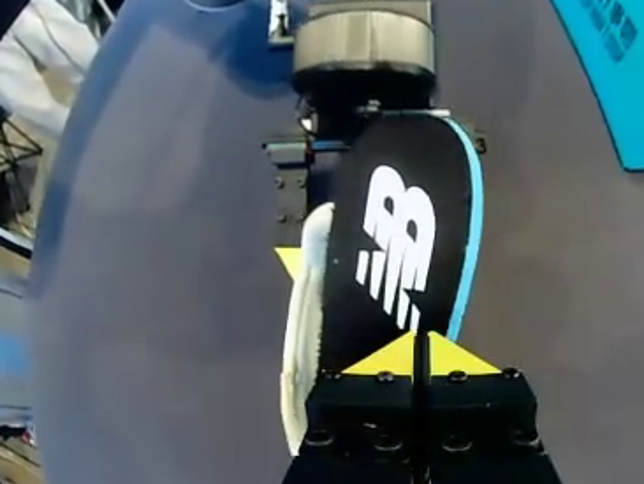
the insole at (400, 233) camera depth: 4.8 inches.
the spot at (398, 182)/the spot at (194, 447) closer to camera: The spot at (398, 182).
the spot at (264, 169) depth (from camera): 12.0 inches.
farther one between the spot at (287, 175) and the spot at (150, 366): The spot at (150, 366).
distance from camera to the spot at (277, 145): 8.7 inches.
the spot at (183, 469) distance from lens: 10.0 inches.
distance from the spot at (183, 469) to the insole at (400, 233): 10.9 inches.
